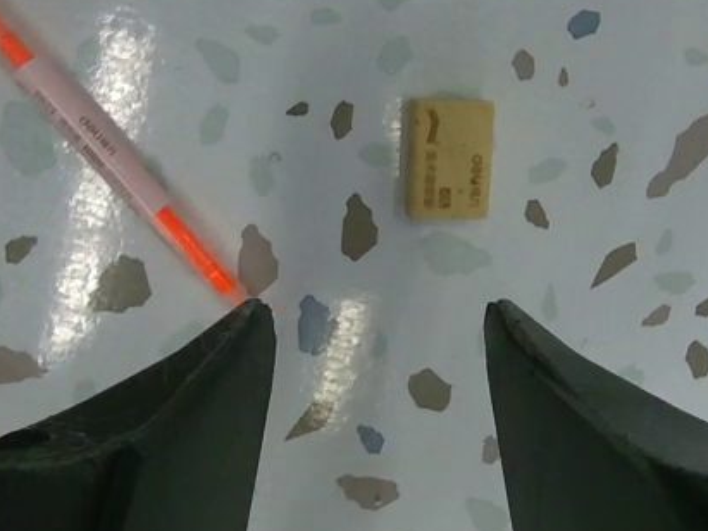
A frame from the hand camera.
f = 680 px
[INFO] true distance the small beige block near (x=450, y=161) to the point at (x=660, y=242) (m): 0.078
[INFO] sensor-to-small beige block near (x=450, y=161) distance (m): 0.181
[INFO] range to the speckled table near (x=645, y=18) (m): 0.187
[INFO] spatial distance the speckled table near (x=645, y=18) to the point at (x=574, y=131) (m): 0.038
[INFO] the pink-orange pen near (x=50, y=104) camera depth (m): 0.171
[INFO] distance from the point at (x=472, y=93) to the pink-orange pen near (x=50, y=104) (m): 0.112
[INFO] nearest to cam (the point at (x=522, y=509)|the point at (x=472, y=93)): point at (x=522, y=509)
